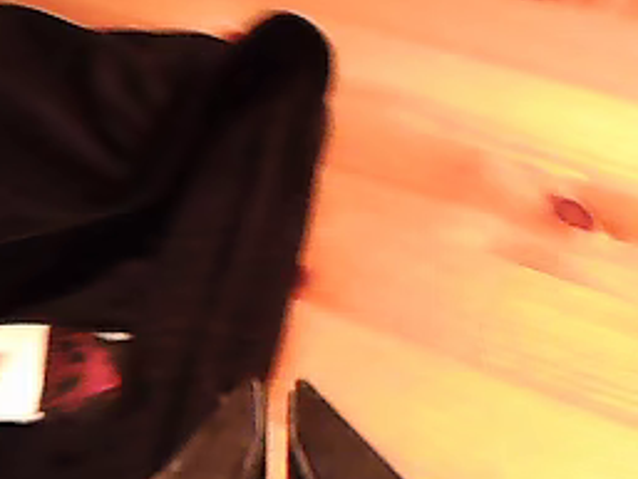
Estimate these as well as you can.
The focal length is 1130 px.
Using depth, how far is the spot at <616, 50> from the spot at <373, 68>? 10.4 cm
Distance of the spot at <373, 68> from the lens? The spot at <373, 68> sits about 49.0 cm away.
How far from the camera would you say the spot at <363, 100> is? The camera is 47.8 cm from the spot at <363, 100>.
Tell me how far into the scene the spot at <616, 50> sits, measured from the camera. Approximately 49.1 cm.
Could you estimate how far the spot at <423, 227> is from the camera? 43.3 cm or so.
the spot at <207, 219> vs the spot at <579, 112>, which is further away The spot at <579, 112>, I'd say.
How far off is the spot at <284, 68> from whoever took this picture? The depth is 44.1 cm.
